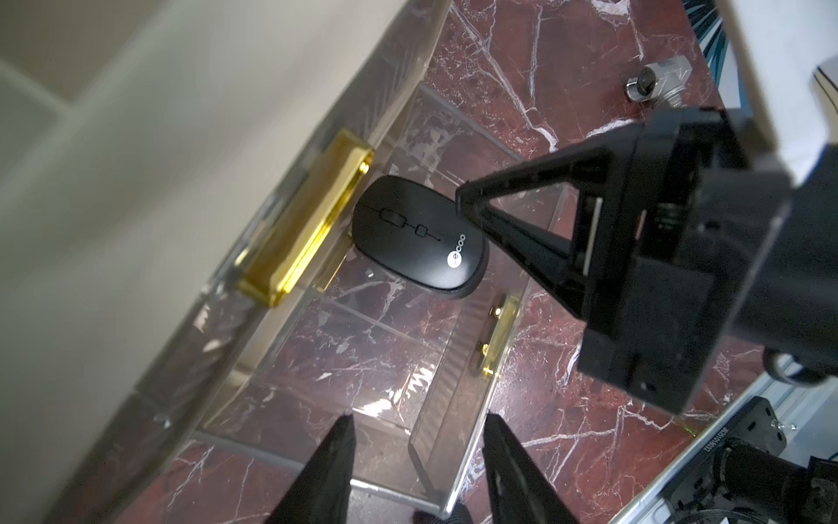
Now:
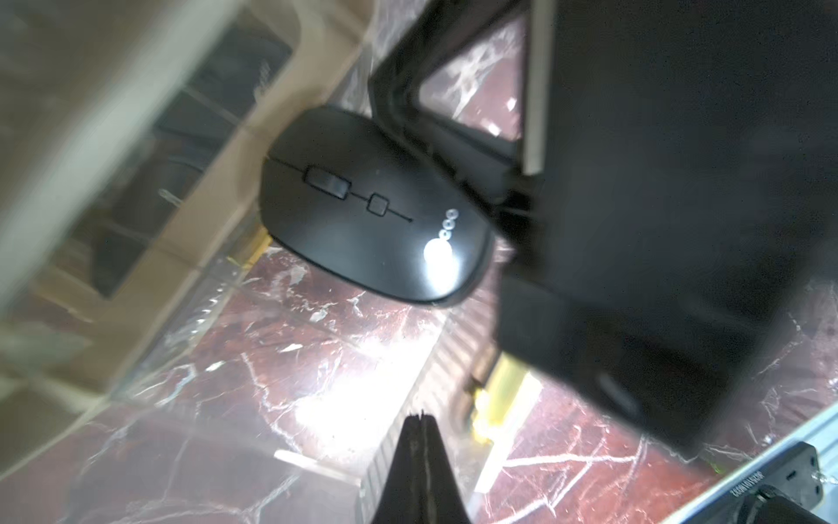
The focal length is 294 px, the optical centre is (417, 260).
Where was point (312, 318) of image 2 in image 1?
[338, 350]
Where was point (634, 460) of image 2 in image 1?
[614, 432]
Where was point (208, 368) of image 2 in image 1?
[264, 399]
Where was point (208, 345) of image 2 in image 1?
[261, 383]
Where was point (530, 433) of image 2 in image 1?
[522, 420]
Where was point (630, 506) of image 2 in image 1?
[619, 473]
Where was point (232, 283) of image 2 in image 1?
[276, 332]
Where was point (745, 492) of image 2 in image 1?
[715, 446]
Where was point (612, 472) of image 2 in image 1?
[598, 445]
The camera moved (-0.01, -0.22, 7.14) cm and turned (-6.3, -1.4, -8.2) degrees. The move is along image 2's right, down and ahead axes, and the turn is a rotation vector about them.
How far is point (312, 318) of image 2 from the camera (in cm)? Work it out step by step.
Same point in image 1: (338, 350)
Lens distortion: small
With the camera's turn undone = (338, 350) rotated by (6.3, 1.4, 8.2) degrees = (338, 304)
Shift in x = 338 - 312 = 26 px
Pixels from centre = 338 - 417 = -79 px
Depth = (focal length * move right - pixels from centre * move ahead) / shift = (294 * (-0.01) - (-79) * 7.14) / 26 = (-2.94 - (-564.06)) / 26 = 561.12 / 26 = 21.6 cm
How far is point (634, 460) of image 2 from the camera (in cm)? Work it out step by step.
Same point in image 1: (614, 432)
Lens distortion: small, but non-square pixels can throw off triangulation
Depth: about 28.8 cm
